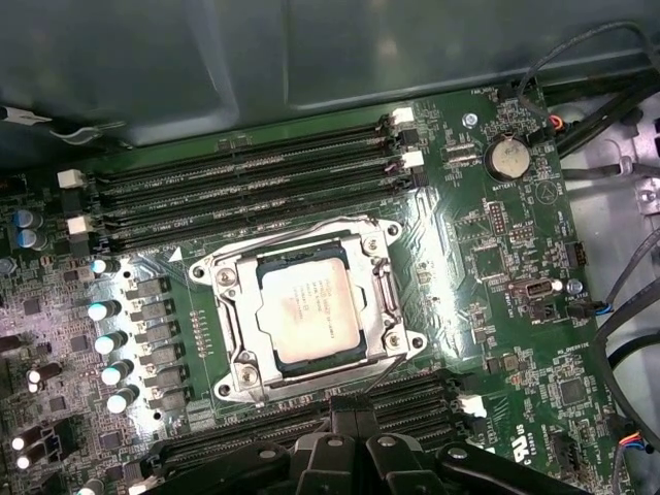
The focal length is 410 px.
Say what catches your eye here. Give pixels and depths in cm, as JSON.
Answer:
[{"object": "thin metal locking lever", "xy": [384, 375], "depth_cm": 19.6}, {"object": "cpu cover", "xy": [234, 315], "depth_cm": 18.6}]

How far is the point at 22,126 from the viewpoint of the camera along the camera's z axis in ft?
0.49

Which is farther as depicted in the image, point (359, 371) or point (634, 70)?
point (634, 70)

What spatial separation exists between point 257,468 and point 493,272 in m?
0.15

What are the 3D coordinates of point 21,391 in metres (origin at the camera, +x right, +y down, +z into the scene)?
(-0.136, 0.062, 0.180)

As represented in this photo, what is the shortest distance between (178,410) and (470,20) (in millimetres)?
201

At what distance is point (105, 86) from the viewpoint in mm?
140

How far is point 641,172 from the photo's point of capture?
0.23 m

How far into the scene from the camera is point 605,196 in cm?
23.0

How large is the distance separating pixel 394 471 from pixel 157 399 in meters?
0.13

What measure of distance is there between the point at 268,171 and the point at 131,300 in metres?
0.09

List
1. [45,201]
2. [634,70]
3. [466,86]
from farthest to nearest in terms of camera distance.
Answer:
[634,70]
[466,86]
[45,201]

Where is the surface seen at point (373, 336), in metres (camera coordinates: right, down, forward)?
(0.021, 0.040, 0.191)

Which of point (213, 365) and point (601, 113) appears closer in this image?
point (213, 365)

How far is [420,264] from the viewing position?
0.20 m

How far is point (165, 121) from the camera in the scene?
0.18 meters

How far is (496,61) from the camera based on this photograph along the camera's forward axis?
18.7 cm

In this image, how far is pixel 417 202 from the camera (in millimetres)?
203
